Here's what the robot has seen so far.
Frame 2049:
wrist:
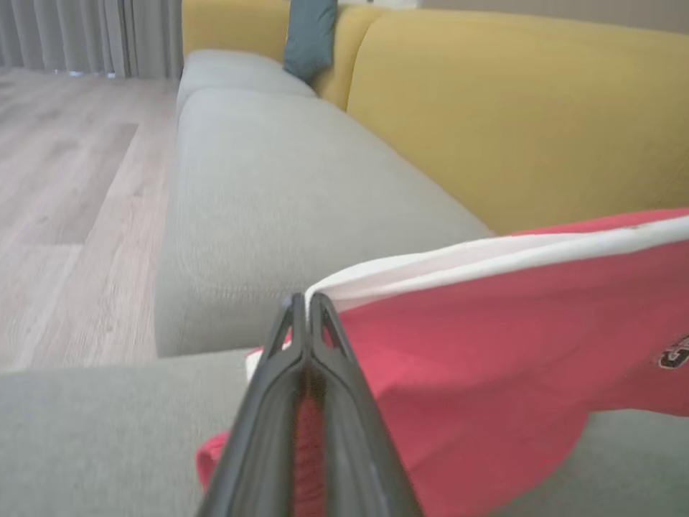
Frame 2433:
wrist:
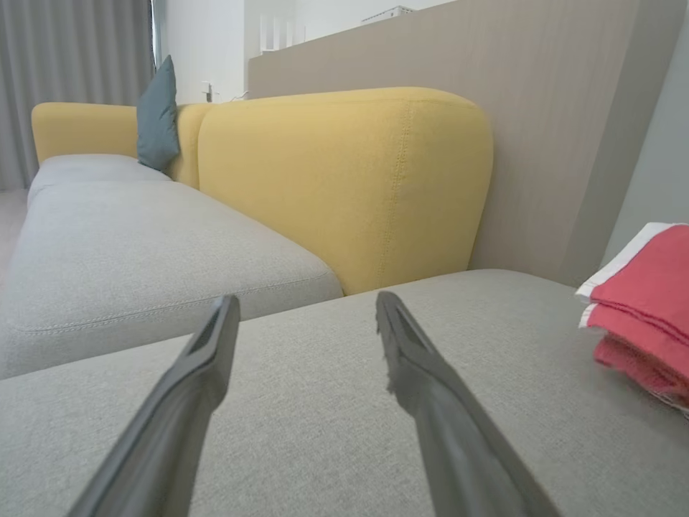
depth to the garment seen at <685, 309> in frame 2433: 30 cm.
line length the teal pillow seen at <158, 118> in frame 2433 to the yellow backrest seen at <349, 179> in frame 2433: 132 cm.
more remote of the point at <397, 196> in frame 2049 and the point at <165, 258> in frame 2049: The point at <397, 196> in frame 2049.
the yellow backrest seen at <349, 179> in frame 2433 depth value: 71 cm.
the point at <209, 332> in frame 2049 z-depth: 40 cm.
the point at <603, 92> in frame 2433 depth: 66 cm.
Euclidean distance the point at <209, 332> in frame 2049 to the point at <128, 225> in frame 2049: 84 cm.
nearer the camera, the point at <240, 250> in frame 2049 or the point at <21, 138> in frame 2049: The point at <240, 250> in frame 2049.
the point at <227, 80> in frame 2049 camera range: 134 cm.
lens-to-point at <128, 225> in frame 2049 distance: 103 cm.
